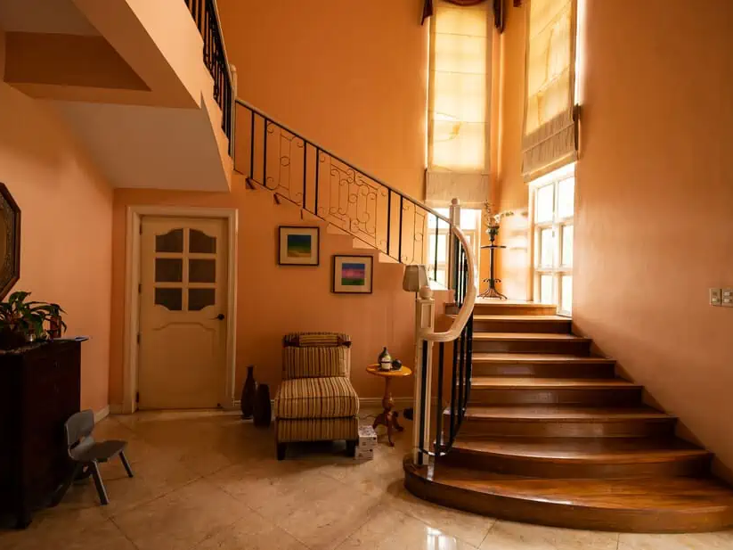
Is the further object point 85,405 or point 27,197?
point 85,405

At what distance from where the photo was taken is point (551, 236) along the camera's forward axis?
16.0 ft

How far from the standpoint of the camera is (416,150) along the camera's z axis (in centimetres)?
550

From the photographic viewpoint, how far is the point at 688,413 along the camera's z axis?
3104 millimetres

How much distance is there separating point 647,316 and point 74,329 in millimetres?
4732

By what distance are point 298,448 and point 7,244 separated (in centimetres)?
256

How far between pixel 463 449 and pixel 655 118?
297 cm

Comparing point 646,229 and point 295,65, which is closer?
point 646,229

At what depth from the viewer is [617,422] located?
3.15 meters

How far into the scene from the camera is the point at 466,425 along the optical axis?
3115 millimetres

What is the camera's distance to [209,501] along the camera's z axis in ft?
8.48

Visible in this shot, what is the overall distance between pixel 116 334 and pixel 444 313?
3326 millimetres

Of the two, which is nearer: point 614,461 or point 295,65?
point 614,461

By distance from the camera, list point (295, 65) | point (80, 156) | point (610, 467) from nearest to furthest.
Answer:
point (610, 467) → point (80, 156) → point (295, 65)

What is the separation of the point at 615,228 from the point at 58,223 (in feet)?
15.3

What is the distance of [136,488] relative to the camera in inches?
106

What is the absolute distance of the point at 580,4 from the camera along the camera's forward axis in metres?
4.31

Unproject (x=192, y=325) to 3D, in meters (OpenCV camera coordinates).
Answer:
(-1.81, 0.53, 4.25)

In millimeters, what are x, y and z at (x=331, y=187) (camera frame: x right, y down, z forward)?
(-444, -1099, 5225)

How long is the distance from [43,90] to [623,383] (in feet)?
16.0

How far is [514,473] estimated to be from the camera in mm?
2782

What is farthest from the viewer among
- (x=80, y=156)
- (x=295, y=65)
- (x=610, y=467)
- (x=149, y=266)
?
(x=295, y=65)

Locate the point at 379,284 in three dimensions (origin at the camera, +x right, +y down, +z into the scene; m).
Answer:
(0.14, 0.10, 4.44)
